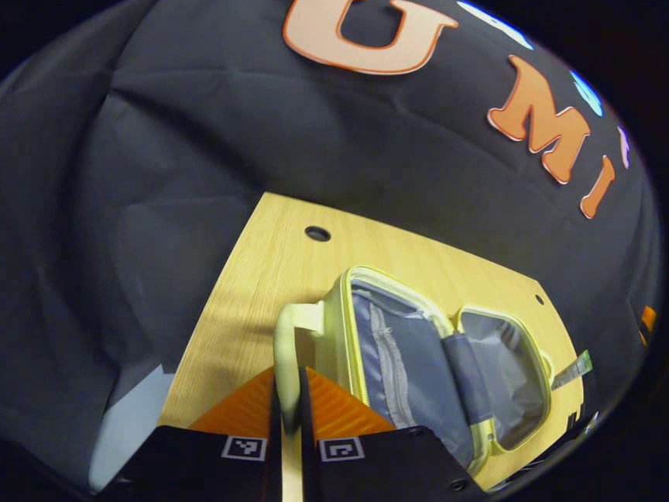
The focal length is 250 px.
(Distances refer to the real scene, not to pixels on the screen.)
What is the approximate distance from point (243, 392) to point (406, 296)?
0.180 m

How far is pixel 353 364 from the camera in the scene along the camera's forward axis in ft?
0.405

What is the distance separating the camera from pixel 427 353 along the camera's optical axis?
0.678 feet

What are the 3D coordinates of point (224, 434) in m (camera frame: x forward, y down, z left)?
(0.049, 0.063, 0.030)

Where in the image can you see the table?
(268,292)

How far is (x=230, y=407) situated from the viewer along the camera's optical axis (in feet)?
0.231

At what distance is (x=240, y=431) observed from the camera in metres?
0.055

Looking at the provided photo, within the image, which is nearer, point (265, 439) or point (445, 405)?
point (265, 439)

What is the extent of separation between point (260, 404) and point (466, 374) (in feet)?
0.694

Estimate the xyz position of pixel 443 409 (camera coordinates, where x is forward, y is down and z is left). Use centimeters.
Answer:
(16.1, 15.2, -10.5)

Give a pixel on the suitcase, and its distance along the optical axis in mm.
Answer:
(438,362), 203 mm

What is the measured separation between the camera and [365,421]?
6.9 centimetres

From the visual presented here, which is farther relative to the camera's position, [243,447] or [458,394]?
[458,394]

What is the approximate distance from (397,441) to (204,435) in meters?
0.060

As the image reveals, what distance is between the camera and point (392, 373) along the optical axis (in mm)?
176

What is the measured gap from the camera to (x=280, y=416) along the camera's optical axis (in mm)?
73

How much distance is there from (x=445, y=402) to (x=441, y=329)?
9.0 centimetres

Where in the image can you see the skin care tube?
[573,368]

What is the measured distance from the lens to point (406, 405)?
154mm
